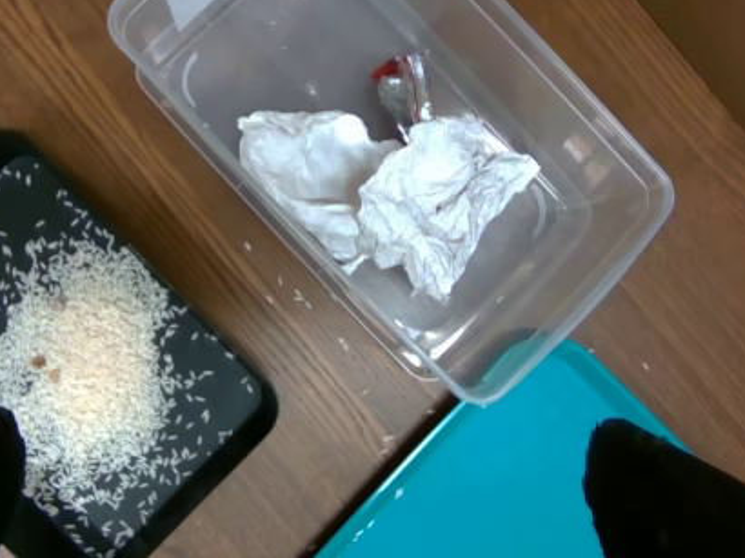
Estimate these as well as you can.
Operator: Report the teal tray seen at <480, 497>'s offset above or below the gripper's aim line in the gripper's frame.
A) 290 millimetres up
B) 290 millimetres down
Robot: B)
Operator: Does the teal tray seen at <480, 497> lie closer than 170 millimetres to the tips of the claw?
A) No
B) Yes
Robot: A)
